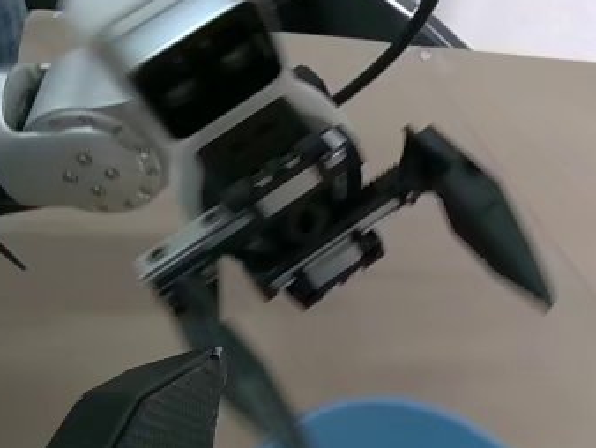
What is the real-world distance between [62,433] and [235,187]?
160 mm

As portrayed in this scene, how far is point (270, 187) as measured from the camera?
0.732 ft

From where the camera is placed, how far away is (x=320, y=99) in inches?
9.33

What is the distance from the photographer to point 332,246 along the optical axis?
0.824 ft

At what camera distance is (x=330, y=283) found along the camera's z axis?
0.880 ft

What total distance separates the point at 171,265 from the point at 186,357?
134 mm

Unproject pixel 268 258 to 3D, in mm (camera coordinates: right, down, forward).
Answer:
(-10, 13, 246)

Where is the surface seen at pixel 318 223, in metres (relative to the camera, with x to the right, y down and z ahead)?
(0.007, 0.000, 0.241)

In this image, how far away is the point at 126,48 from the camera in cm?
20.7

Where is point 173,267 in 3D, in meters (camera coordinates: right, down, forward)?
(-0.039, 0.014, 0.227)

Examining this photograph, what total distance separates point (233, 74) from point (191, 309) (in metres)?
0.074

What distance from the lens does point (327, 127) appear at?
0.234m

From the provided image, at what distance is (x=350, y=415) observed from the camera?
241 millimetres

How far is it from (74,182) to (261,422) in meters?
0.141

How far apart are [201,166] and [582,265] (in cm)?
35.8

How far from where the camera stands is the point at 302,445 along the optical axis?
0.220 meters

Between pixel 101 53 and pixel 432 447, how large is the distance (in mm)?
176

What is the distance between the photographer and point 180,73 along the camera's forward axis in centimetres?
21.2
